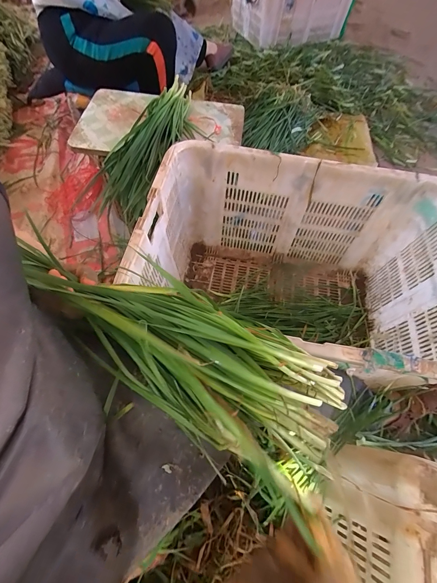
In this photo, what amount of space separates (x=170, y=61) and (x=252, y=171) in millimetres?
543

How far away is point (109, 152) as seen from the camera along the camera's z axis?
738mm

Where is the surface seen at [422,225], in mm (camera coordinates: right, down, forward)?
(530, -170, 715)

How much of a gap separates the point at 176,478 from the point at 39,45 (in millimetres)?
2246

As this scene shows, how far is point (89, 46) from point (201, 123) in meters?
0.478

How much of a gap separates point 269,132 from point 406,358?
43.14 inches

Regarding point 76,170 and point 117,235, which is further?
point 76,170

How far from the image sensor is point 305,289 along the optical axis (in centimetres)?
88.4

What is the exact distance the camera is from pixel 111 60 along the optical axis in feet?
2.922

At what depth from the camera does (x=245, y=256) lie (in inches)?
37.21

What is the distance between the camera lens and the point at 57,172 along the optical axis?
110.1cm

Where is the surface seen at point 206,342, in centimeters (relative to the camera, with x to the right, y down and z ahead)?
(-1.4, 6.1, 32.7)

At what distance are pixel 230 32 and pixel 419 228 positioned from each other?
1.955 m

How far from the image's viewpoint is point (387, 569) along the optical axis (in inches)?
13.19

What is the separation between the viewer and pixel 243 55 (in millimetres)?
1693

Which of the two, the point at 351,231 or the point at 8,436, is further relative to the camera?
the point at 351,231

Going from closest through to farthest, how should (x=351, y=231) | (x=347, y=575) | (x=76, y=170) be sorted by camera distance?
(x=347, y=575), (x=351, y=231), (x=76, y=170)

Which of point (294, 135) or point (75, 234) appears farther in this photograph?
point (294, 135)

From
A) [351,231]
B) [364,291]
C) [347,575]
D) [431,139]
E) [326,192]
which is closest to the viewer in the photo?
[347,575]

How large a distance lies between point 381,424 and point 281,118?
1182mm

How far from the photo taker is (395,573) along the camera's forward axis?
1.065 feet

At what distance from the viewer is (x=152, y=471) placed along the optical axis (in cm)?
34.9

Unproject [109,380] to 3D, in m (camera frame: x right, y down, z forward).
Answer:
(-0.143, 0.116, 0.361)
